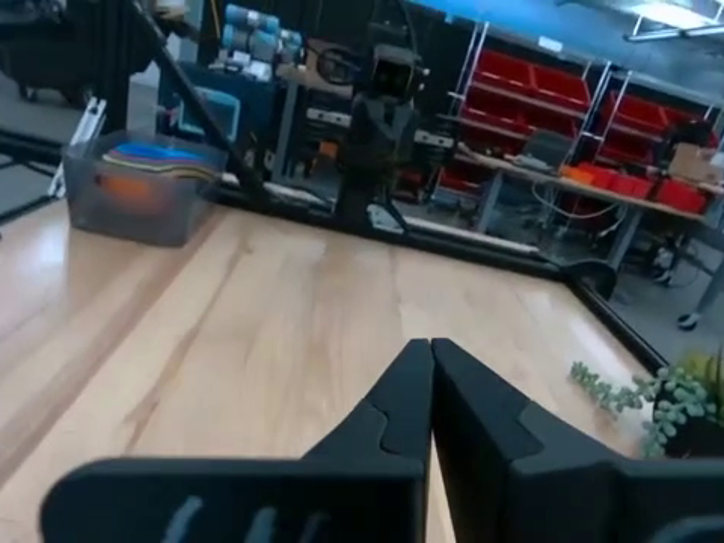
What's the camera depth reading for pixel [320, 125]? Roughly 58.4 centimeters.
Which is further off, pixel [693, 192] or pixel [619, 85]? Pixel [619, 85].
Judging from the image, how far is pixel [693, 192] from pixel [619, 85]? Roughly 143.2 centimeters.
